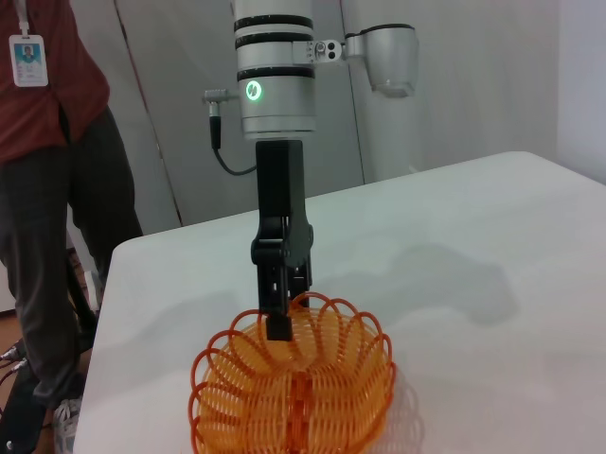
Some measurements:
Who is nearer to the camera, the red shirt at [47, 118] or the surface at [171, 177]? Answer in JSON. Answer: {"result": "red shirt at [47, 118]"}
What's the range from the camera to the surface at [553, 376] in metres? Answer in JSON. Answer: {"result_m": 0.43}
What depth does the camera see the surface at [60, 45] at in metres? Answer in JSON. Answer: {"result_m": 1.19}
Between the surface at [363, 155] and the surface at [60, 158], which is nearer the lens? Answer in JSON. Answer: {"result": "surface at [60, 158]"}
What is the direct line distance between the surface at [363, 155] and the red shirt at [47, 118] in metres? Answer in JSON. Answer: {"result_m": 1.12}
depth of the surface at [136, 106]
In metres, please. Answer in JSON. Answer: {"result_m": 1.82}
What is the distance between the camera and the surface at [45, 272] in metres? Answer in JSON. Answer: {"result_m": 1.33}
